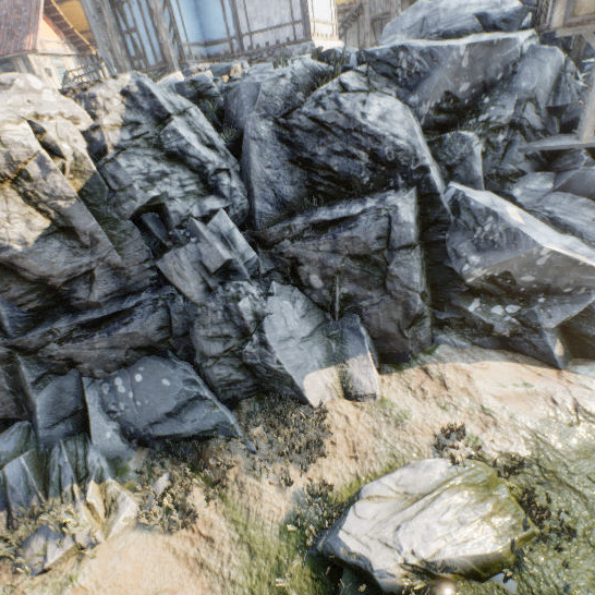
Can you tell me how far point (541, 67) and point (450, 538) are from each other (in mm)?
13226

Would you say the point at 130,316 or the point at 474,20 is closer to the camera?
the point at 130,316

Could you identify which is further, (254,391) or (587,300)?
(587,300)

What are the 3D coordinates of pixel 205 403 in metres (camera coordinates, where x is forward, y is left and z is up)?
(8.57, 2.24, -2.61)

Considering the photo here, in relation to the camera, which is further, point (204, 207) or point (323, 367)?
point (323, 367)

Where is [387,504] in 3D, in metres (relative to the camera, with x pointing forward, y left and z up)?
(6.98, -1.84, -4.21)

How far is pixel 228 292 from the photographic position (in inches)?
336

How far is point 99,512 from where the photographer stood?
23.5 feet

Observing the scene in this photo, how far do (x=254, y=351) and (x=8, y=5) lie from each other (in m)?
27.6

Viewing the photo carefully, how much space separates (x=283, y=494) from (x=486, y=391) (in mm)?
5973

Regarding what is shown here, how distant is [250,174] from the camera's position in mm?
9072

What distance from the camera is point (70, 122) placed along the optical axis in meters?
7.48

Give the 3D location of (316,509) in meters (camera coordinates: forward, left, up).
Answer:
(7.22, -0.41, -4.44)

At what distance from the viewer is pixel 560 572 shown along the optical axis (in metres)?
5.86

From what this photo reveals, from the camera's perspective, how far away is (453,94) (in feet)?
33.3

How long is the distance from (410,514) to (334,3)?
60.9ft

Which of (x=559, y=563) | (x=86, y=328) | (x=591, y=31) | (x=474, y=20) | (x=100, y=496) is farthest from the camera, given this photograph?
(x=474, y=20)

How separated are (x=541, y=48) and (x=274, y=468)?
1446 cm

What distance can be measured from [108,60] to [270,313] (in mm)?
18317

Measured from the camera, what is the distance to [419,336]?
10.1 m

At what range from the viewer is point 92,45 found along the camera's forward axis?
1008 inches

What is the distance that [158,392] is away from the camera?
876cm

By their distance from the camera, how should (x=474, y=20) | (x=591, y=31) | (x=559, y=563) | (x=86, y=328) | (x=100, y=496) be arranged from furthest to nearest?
1. (x=474, y=20)
2. (x=591, y=31)
3. (x=86, y=328)
4. (x=100, y=496)
5. (x=559, y=563)
